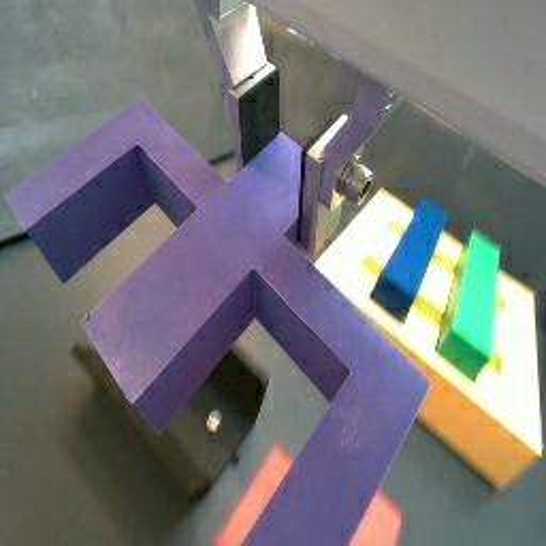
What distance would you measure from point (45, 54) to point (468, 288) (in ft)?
1.647

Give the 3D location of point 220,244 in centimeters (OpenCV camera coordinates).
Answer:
(-1.7, -0.8, 12.6)

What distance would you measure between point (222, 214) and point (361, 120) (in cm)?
5.9

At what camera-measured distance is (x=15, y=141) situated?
0.335 meters

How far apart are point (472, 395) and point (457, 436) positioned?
3.9cm

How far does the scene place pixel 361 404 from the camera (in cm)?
10.1

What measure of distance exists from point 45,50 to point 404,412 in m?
0.449

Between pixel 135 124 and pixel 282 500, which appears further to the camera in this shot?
pixel 135 124

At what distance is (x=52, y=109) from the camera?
1.192ft

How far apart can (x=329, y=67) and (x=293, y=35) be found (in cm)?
8.5

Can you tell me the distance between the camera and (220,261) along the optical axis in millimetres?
123

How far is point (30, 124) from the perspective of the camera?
1.136 ft

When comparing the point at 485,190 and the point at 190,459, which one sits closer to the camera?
the point at 190,459

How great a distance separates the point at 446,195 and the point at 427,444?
13.29 inches

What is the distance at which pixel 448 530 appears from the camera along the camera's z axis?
0.904 feet

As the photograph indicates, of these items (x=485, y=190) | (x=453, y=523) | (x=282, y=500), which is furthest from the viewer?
(x=485, y=190)

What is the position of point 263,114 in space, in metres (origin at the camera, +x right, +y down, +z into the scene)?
(-0.002, -0.050, 0.140)

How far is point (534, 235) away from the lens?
0.488 metres

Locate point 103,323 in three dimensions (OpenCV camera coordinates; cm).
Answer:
(-5.4, 1.3, 11.0)

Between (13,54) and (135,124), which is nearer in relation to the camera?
(135,124)

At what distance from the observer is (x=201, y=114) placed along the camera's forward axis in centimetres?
53.0

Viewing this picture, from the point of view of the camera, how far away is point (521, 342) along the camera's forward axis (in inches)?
14.68

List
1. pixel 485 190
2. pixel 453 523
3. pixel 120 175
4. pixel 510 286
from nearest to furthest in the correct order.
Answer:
pixel 120 175, pixel 453 523, pixel 510 286, pixel 485 190
